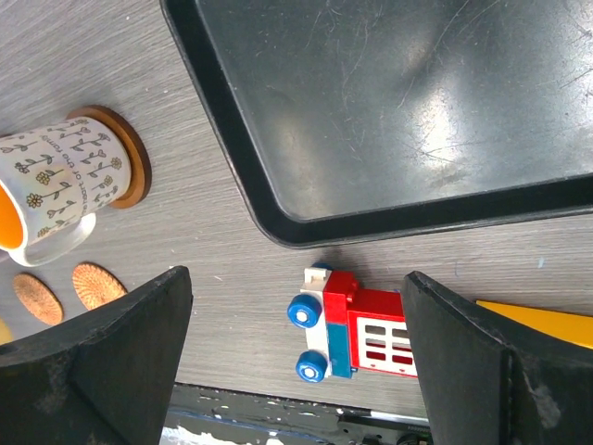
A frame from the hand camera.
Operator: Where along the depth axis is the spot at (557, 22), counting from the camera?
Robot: Estimated at 220 mm.
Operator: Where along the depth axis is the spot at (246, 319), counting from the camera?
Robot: Estimated at 455 mm.
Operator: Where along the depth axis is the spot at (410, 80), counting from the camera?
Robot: Estimated at 267 mm.
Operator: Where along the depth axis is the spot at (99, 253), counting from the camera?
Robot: Estimated at 518 mm.
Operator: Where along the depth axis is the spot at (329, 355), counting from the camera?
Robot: Estimated at 357 mm.
